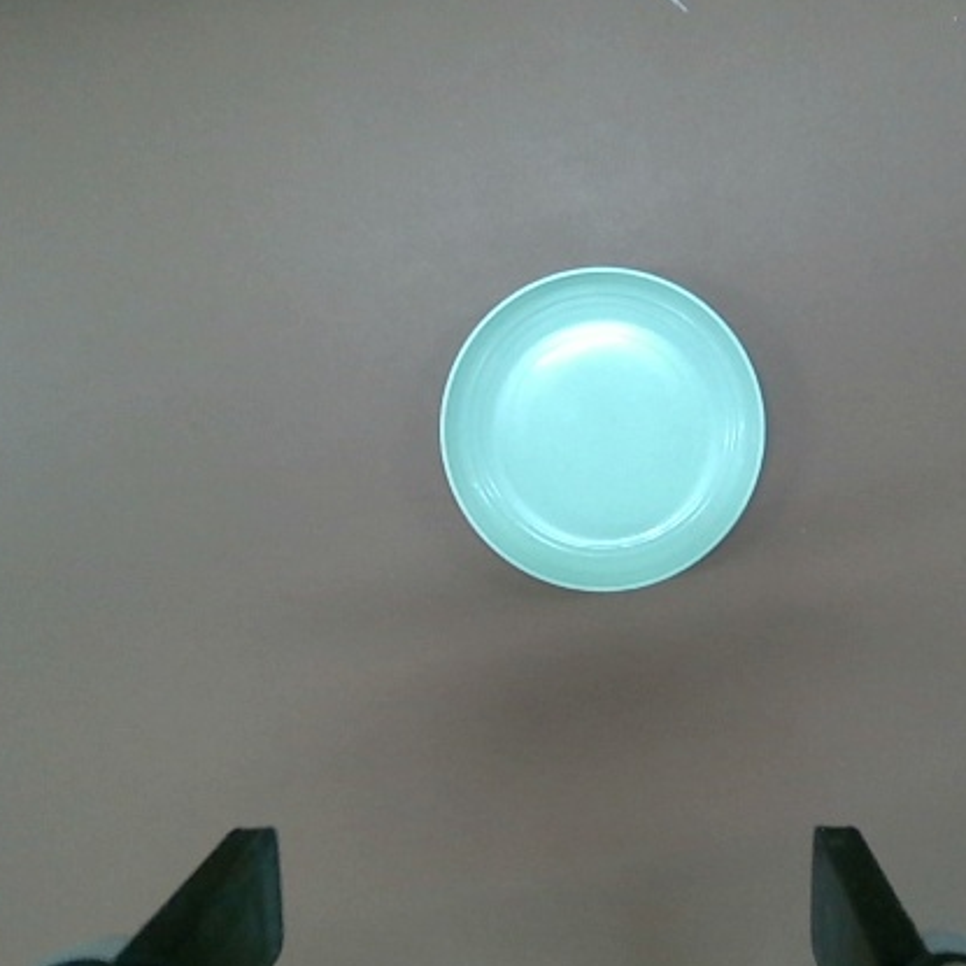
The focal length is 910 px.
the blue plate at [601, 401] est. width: 19.6 cm.
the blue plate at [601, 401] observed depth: 56.8 cm.
